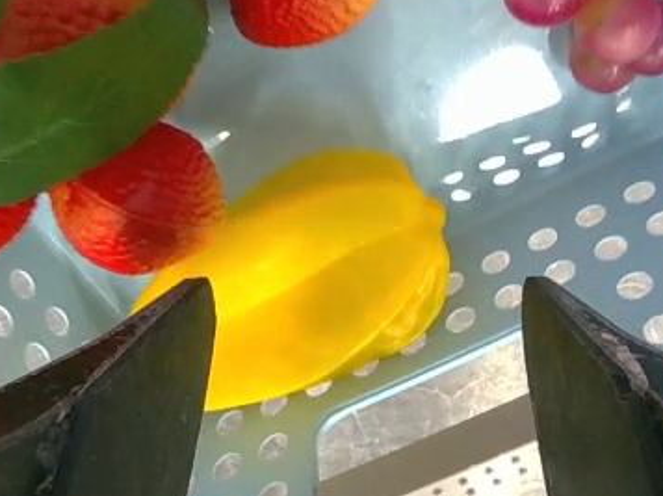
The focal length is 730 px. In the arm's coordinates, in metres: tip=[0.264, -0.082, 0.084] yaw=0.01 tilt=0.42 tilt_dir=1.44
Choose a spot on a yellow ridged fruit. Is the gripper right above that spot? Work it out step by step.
Yellow ridged fruit: at (324, 266)
Spot straight below the gripper: (356, 213)
Offset right in the picture ~ -0.008 m
Offset up in the picture ~ -0.013 m
Picture right, in the arm's axes = (cos(yaw), sin(yaw)) = (cos(0.01), sin(0.01)) = (1.000, 0.010)
Picture up, in the arm's axes = (-sin(yaw), cos(yaw)) = (-0.010, 1.000)
Move = offset right * picture right + offset up * picture up = -0.008 * (1.000, 0.010) + (-0.013) * (-0.010, 1.000) = (-0.008, -0.013) m
Goal = tip + move = (0.264, -0.082) + (-0.008, -0.013) = (0.256, -0.095) m
Distance to move = sqrt((-0.008)**2 + (-0.013)**2) = 0.015 m
Lined up (within 0.02 m)? 0.015 < 0.02, so yes
